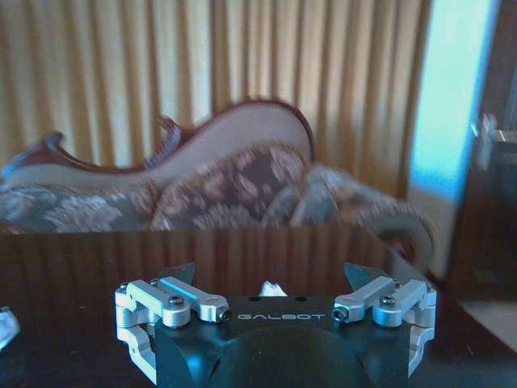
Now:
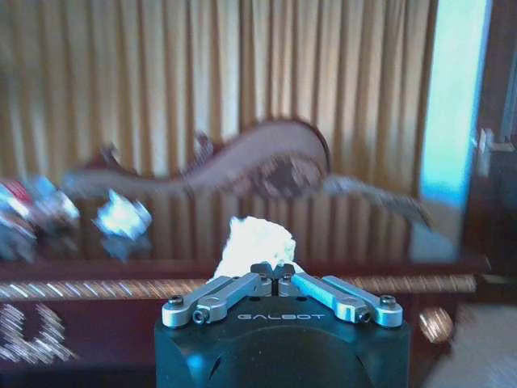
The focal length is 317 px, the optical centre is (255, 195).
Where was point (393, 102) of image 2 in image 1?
[382, 80]
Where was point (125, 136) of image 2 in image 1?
[80, 118]
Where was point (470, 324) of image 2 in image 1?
hidden
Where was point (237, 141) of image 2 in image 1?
[209, 126]
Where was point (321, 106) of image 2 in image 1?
[303, 84]
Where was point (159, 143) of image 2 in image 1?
[120, 126]
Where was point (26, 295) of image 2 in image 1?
out of view
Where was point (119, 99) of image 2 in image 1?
[69, 74]
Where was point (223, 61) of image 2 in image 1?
[192, 31]
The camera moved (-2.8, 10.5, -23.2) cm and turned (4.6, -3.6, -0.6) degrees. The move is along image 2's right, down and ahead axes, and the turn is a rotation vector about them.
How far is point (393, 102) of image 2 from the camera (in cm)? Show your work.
In image 1: (382, 80)
Lens distortion: small
Without the rotation = (382, 80) rotated by (-4.6, 3.6, 0.6) degrees = (403, 107)
Parallax in x = 403 - 393 = 10 px
Pixels from centre = 403 - 255 = 148 px
Depth = (focal length * move right - pixels from centre * move ahead) / parallax = (317 * (-2.8) - 148 * (-23.2)) / 10 = (-887.6 - (-3433.6)) / 10 = 2546 / 10 = 254.6 cm
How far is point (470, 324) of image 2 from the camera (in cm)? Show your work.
In image 1: hidden, so can't triangulate
Estimated depth: about 164.8 cm
